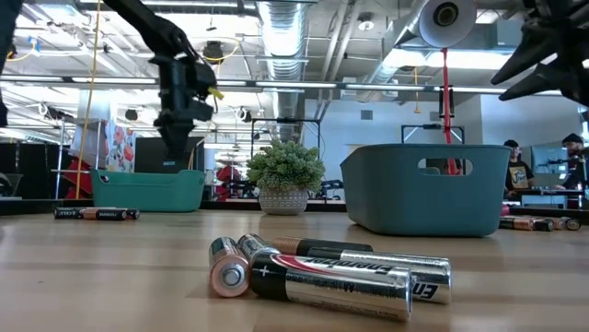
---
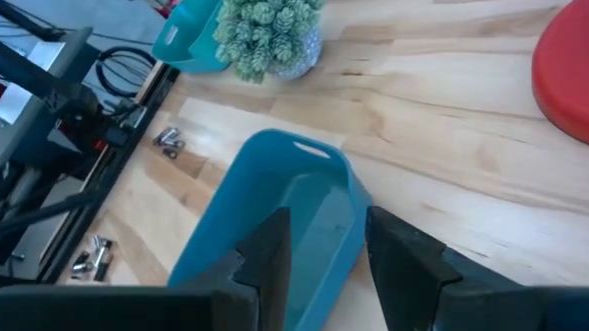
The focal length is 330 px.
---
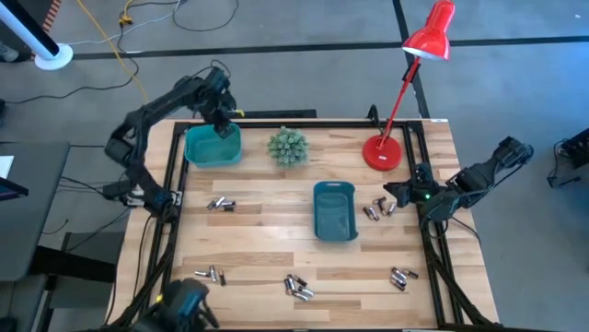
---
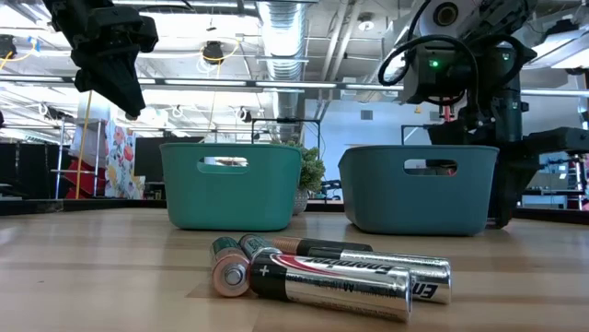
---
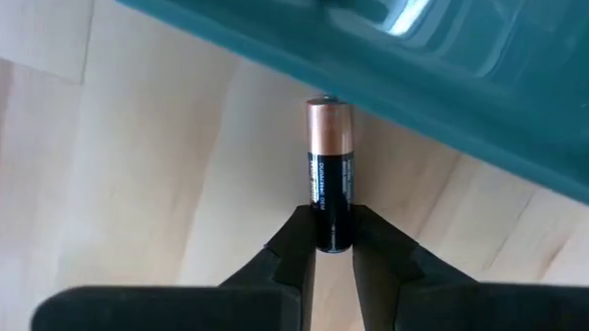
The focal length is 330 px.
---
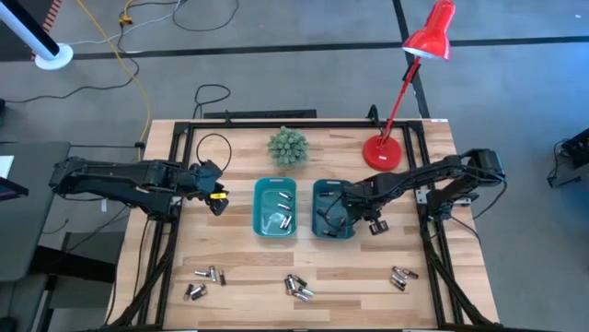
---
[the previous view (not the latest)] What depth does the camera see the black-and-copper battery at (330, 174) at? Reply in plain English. Depth: 3.6in.
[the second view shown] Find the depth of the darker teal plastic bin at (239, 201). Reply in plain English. It's about 13.7in away.
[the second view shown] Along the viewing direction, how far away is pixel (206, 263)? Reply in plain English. I'd say 13.4in.
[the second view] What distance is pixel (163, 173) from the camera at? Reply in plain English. Maybe 23.7in.
